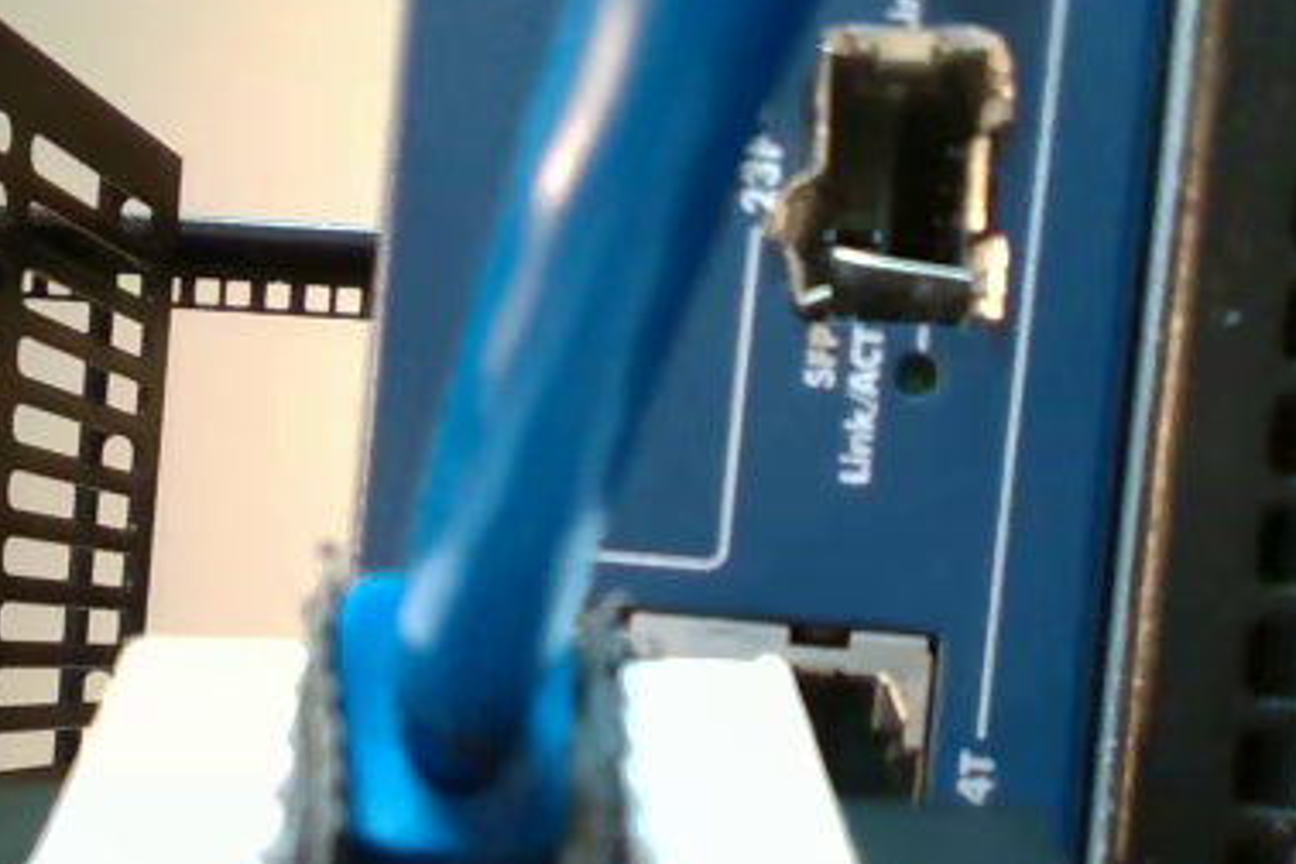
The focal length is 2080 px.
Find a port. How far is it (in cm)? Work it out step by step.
Pixel: (886, 234)
Edge pixels: (887, 321), (895, 29)
Size in pixels = √((895 − 887)² + (321 − 29)²) = 292 px
Actual size ≈ 1.7 cm
Distance = focal length × actual size / size in pixels = 2080 × 1.7 / 292 = 12.1 cm
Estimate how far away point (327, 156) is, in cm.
86.4
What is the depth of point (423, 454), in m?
0.125
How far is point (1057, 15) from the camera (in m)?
0.119
